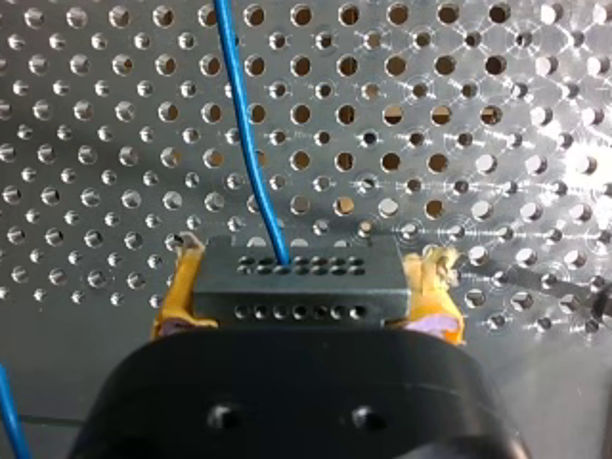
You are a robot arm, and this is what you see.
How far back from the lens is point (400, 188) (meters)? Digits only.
0.263
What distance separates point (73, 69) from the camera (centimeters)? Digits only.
26.5
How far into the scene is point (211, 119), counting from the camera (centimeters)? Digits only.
26.6
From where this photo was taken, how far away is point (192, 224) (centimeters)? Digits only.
27.4
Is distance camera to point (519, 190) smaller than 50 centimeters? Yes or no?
yes
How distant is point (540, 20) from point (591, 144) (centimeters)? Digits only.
5.8
